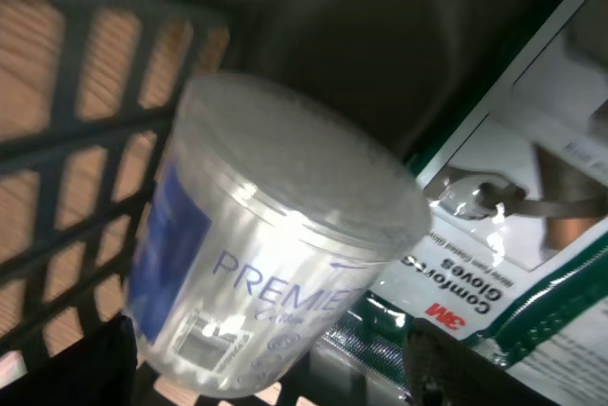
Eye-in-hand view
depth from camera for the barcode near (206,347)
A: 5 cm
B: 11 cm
B
